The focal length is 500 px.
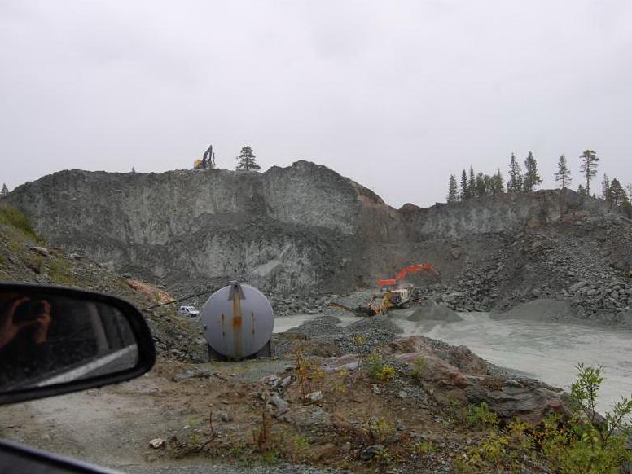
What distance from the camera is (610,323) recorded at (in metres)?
21.8

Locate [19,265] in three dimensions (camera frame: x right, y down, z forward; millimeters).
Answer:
(-6130, 600, 10458)

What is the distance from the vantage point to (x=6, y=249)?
1073cm

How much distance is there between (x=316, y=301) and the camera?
1244 inches

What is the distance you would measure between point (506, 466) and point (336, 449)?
5.50ft

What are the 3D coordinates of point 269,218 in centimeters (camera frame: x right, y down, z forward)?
(-369, -145, 3934)

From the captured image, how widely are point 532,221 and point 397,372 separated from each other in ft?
99.5

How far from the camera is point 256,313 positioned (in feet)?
36.4

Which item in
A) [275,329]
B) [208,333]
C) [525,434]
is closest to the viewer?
[525,434]

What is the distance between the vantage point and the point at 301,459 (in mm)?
4904

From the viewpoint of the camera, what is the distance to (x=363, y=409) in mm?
6321

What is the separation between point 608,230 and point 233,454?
31058 mm

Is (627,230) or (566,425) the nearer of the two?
(566,425)

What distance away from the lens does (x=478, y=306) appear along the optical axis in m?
28.7

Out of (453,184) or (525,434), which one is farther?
(453,184)

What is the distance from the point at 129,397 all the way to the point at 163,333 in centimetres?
538

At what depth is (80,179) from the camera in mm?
38555

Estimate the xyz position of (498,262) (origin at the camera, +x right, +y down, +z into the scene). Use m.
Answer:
(12.26, 1.72, 32.92)

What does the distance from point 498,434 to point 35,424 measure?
5366 millimetres

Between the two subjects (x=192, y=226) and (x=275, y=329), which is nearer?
(x=275, y=329)

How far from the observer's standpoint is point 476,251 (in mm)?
35842

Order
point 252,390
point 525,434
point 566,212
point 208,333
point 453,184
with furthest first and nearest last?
point 453,184 → point 566,212 → point 208,333 → point 252,390 → point 525,434

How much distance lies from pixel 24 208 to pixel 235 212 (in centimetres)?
1555
